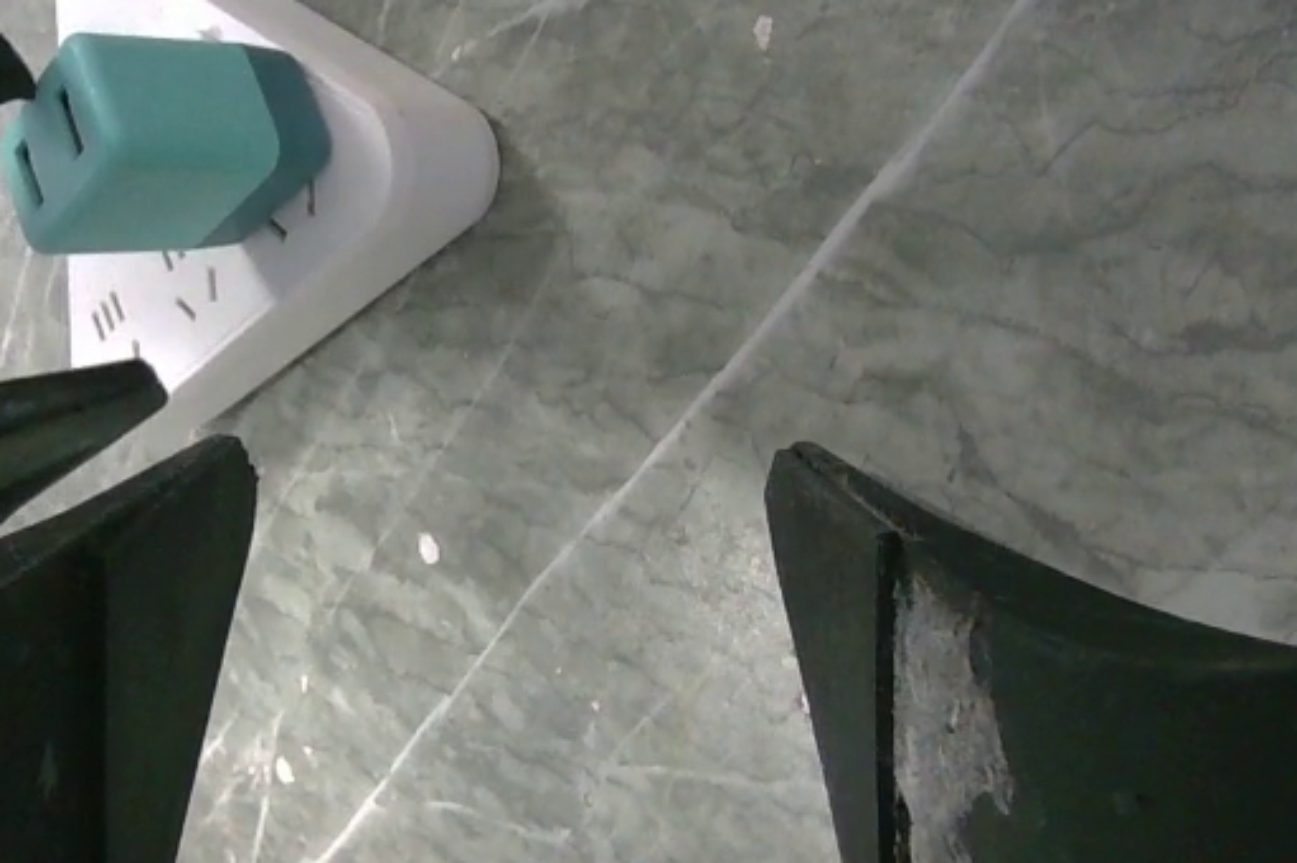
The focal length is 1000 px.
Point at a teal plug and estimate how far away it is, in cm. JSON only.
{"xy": [153, 143], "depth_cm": 16.3}
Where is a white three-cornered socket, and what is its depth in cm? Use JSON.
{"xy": [219, 316], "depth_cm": 22.6}
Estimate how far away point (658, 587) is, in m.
0.18
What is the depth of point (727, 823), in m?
0.17
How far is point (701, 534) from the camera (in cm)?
17.1
